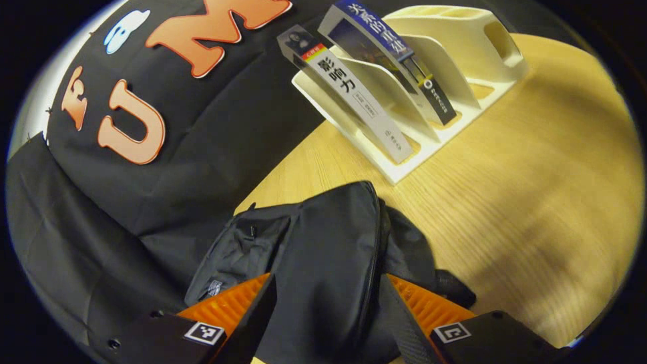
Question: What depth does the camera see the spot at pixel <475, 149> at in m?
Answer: 0.197

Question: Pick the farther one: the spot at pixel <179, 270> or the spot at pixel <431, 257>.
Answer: spot at pixel <179, 270>

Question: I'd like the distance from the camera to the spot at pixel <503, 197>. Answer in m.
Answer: 0.144

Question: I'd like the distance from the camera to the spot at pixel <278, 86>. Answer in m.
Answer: 0.549

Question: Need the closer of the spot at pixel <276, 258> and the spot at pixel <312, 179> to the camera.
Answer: spot at pixel <276, 258>

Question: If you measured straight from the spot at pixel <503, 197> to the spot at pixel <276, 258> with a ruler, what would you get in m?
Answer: 0.285

